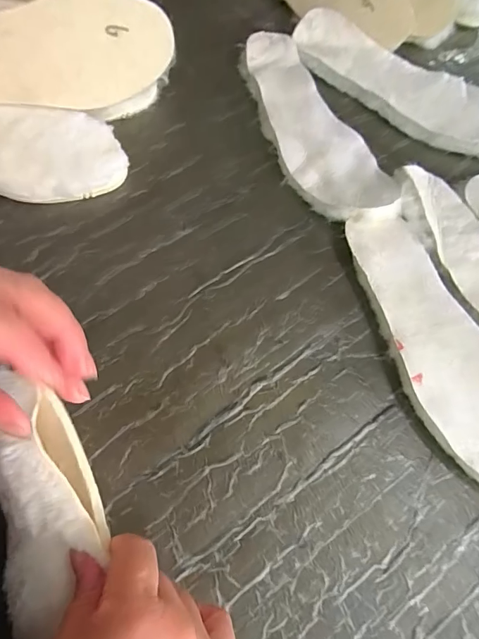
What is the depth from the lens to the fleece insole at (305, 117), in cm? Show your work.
Opposite edges: (250, 35), (375, 210)
Physical span across the line of sight ≈ 22.8 cm
Apparent span = √((375 − 250)² + (210 − 35)²) = 215 px
Focal length ≈ 410 px
Distance from the camera = focal length × physical span ÷ apparent span = 410 × 22.8 ÷ 215 = 43.5 cm
